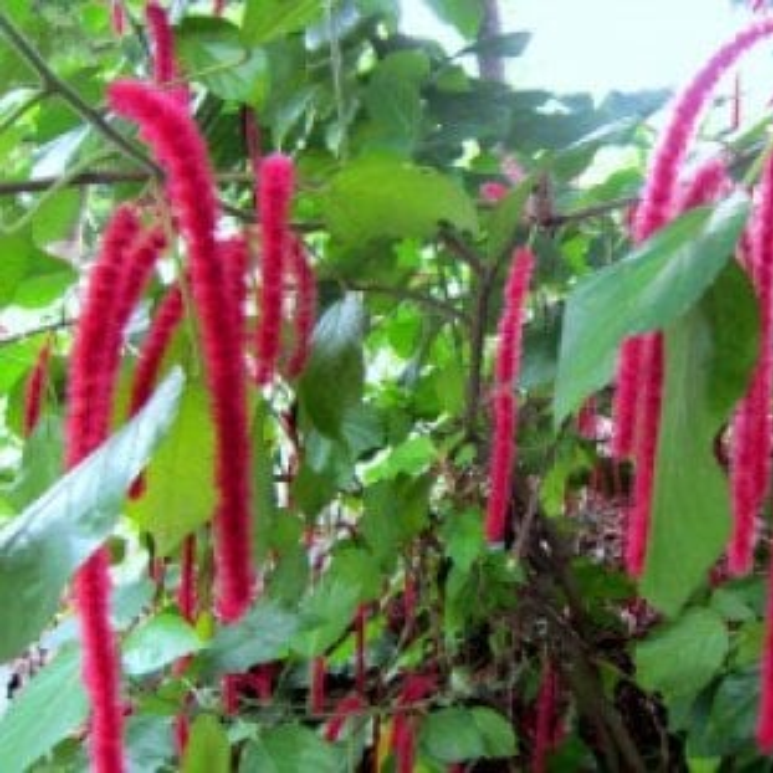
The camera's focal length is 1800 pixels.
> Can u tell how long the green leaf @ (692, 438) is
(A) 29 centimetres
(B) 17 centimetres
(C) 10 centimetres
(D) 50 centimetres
B
